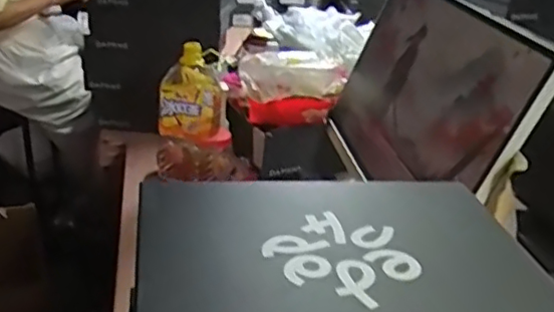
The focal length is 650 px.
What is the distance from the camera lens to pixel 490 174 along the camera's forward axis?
31.91 inches

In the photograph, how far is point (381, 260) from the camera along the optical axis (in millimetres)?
487

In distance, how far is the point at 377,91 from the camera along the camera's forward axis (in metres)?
1.24

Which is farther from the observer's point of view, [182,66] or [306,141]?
[306,141]

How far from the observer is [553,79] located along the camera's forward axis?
769mm

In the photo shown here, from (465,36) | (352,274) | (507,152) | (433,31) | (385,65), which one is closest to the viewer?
(352,274)

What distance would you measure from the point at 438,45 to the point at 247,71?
51.2 centimetres

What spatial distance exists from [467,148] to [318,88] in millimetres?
687

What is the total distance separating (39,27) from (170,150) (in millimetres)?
829

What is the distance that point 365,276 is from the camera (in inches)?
18.34

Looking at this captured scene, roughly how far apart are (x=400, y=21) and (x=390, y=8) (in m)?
0.07

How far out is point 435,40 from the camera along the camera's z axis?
1.07 metres

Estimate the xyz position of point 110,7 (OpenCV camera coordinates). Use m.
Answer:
(-0.415, -0.371, 1.601)

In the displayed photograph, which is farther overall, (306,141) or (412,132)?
(306,141)

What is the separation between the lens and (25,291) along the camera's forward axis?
1549 millimetres

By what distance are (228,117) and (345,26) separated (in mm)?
520

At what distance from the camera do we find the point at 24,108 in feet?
5.70

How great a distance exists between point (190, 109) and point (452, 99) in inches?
17.76

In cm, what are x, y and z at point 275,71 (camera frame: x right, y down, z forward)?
(-0.4, -19.0, 146.9)

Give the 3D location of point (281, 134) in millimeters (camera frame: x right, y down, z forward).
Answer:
(9, -44, 1352)

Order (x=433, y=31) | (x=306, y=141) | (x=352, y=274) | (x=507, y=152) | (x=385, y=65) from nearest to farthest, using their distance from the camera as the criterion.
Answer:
(x=352, y=274) < (x=507, y=152) < (x=433, y=31) < (x=385, y=65) < (x=306, y=141)

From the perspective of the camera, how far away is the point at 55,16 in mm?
1870

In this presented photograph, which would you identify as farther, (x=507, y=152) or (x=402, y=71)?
(x=402, y=71)
